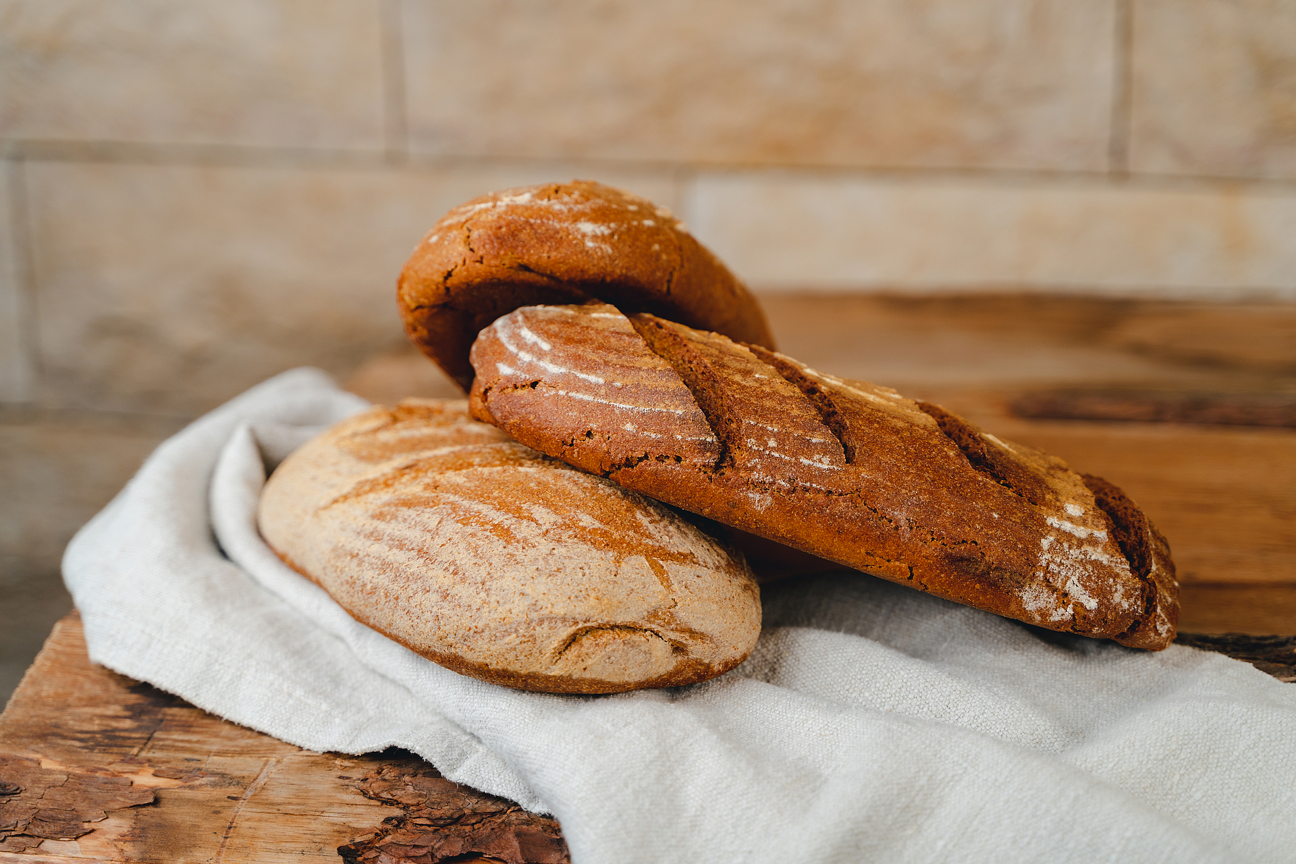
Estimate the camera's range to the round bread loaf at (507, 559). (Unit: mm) Around 423 mm.
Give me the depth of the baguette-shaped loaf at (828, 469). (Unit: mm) Around 426 mm.
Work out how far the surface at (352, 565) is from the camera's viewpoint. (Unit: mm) Around 459 mm.
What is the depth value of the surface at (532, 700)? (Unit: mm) Around 431 mm.
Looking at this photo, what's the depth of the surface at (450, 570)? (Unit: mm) Around 429 mm.
